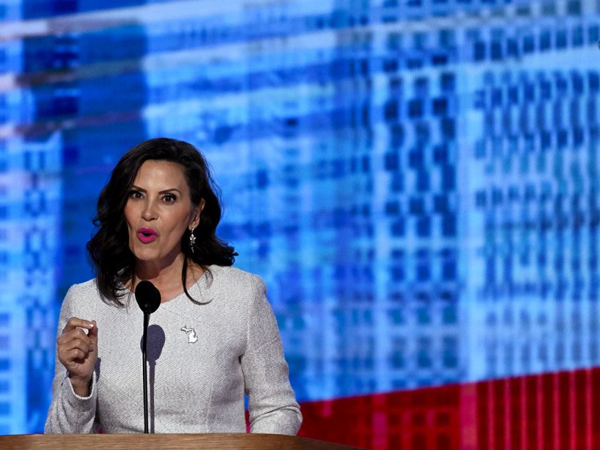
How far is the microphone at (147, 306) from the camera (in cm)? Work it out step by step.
Edge pixels: (147, 280), (147, 432)
Actual size across the view ≈ 27.4 cm
Size in pixels = 432 − 280 = 152 px
Focal length ≈ 7430 px
Depth = focal length × actual size / size in pixels = 7430 × 27.4 / 152 = 1339.4 cm
